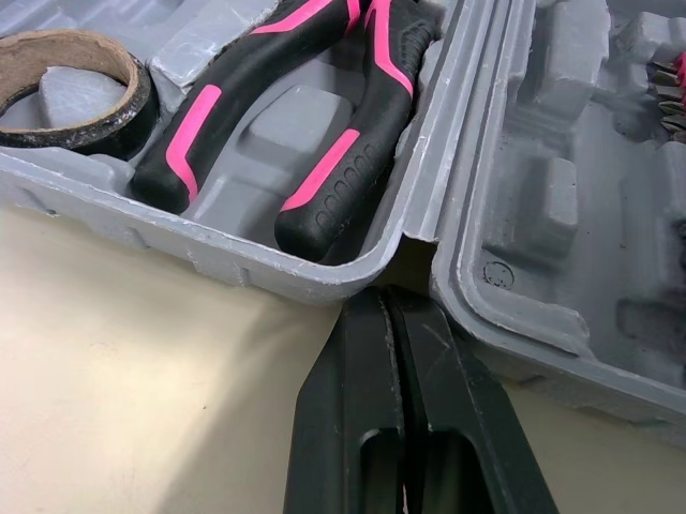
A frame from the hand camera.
the spot at pixel (255, 271) range from camera: 0.08m.
the spot at pixel (481, 298) range from camera: 0.07m.
the spot at pixel (435, 368) range from camera: 0.06m.
the spot at pixel (635, 229) range from camera: 0.11m.
the spot at pixel (212, 146) range from camera: 0.10m.
